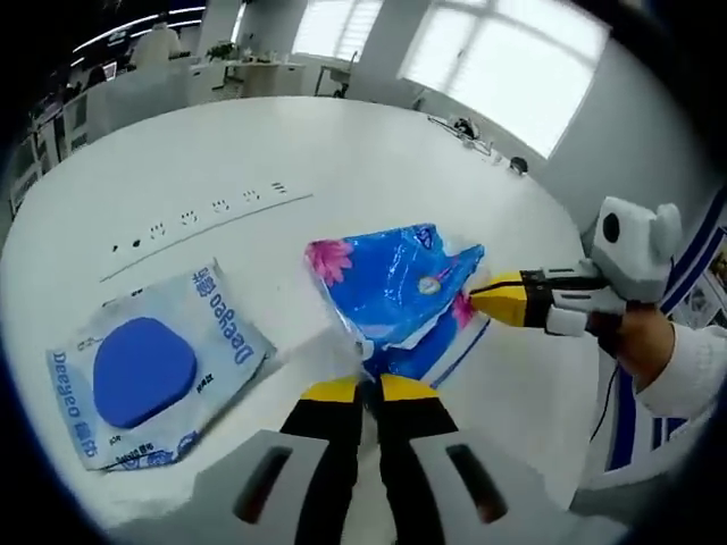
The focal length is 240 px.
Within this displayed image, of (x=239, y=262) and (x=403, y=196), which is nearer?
(x=239, y=262)

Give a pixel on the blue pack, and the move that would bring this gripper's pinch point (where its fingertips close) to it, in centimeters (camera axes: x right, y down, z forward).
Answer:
(399, 290), offset (2.0, -3.9, 1.8)

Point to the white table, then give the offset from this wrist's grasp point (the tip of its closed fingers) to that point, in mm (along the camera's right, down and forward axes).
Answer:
(341, 159), offset (-49, -251, 275)

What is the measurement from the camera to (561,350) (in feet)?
0.899

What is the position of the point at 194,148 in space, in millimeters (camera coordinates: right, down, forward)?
(-313, -219, 301)

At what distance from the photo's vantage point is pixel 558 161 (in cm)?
140.1

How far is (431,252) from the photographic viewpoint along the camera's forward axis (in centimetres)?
17.5

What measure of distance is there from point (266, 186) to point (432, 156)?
490 mm

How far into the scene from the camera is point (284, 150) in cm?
36.6

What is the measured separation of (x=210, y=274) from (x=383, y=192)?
28.2cm

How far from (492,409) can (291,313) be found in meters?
0.211

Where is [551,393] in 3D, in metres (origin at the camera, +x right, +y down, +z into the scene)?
(0.238, 0.161, 0.215)

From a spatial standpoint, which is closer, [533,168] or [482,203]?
[482,203]

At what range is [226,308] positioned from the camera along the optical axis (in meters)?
0.150

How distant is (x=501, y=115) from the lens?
1.574 metres

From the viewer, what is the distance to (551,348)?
0.882ft

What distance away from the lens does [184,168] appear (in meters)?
0.259

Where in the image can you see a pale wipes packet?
(153, 369)

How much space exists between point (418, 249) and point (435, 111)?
242.7cm
